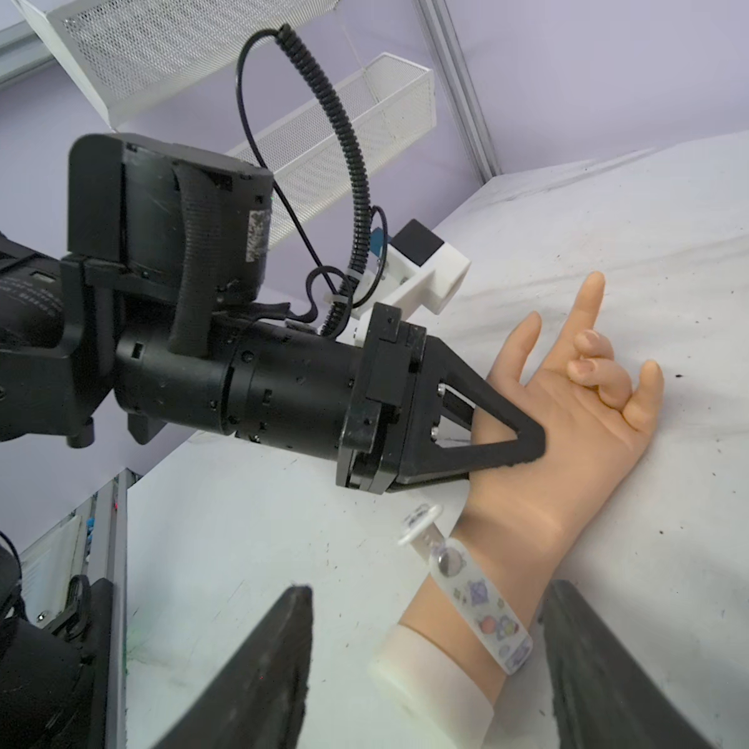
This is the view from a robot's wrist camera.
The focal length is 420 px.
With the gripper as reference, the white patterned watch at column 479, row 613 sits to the right.
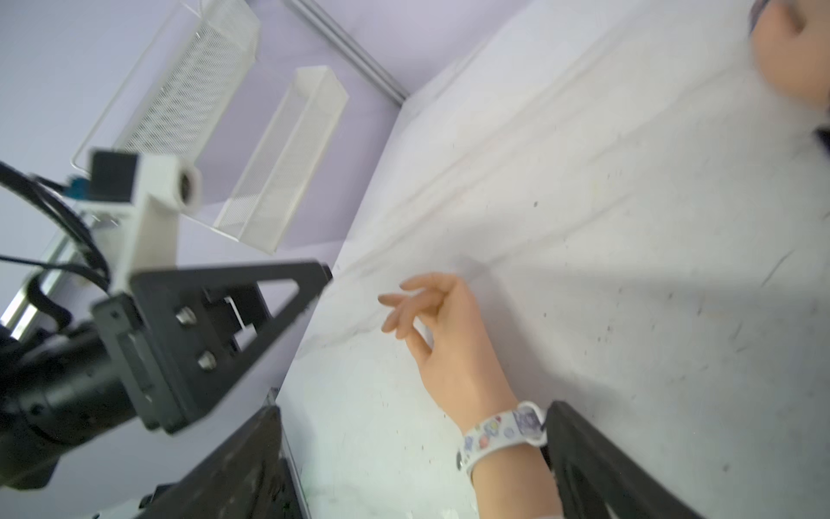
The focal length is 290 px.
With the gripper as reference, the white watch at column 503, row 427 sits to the right.
